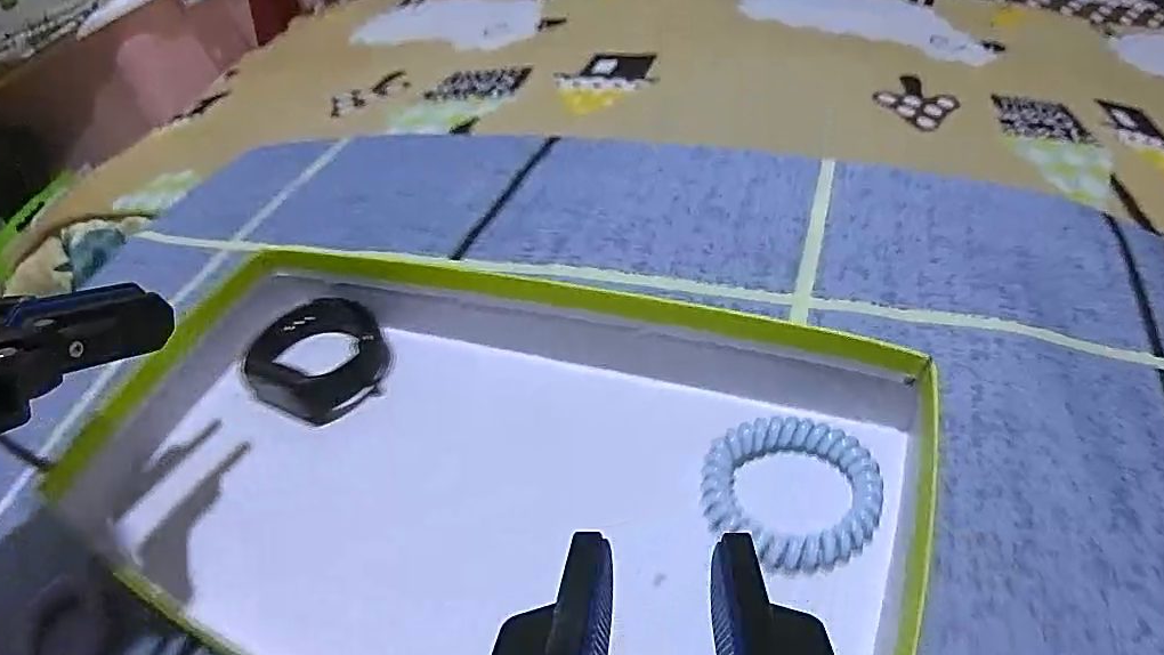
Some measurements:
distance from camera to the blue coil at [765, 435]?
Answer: Somewhere near 9 inches.
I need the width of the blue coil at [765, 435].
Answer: Around 2 inches, I'd say.
